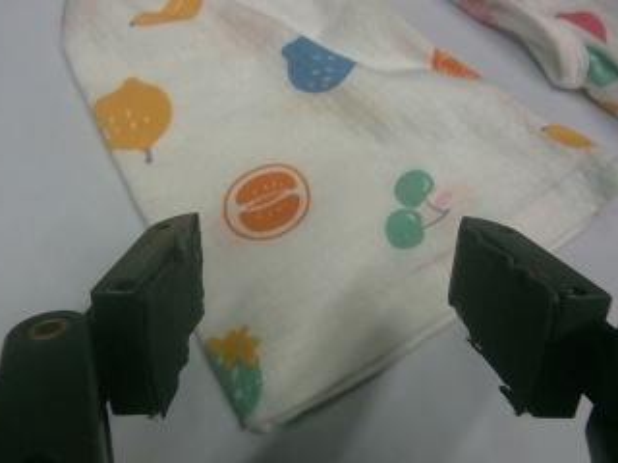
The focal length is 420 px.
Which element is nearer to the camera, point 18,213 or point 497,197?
point 18,213

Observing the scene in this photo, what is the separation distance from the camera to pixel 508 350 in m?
0.079

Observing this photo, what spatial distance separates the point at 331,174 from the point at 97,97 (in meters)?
0.091

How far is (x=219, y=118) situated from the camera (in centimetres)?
15.6

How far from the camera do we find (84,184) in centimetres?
13.6

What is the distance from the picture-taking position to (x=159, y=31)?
167 mm

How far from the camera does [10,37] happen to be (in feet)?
0.523

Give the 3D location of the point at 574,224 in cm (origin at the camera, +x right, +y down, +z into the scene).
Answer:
(9.8, -0.3, 15.9)

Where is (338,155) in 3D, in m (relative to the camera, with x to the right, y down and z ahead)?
(0.011, -0.028, 0.157)

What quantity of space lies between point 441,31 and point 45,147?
0.178 metres

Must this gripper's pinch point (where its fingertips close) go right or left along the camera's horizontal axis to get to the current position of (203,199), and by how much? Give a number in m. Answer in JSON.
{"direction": "left", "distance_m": 0.040}

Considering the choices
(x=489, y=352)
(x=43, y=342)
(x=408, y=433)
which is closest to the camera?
(x=43, y=342)

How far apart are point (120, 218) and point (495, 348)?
0.112m

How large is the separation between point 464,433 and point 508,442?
0.013 meters

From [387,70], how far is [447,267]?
8.6cm

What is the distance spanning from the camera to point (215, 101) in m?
0.160

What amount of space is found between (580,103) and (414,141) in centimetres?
9.1

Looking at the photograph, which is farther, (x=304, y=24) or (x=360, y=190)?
(x=304, y=24)

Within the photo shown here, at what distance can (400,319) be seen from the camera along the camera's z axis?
131 mm

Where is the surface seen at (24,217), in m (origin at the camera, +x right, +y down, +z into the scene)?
(-0.090, -0.005, 0.127)

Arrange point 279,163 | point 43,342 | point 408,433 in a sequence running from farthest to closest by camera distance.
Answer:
point 279,163, point 408,433, point 43,342

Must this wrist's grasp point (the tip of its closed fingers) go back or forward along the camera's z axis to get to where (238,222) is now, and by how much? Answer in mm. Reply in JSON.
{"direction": "forward", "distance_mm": 23}

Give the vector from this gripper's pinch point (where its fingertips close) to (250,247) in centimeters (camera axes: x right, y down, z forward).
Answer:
(-2.3, -0.2, 2.0)

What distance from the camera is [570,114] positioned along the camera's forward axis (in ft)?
0.623

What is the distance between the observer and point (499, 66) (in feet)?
0.644

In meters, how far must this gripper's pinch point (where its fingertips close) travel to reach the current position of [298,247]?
0.024

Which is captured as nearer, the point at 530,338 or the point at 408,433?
the point at 530,338
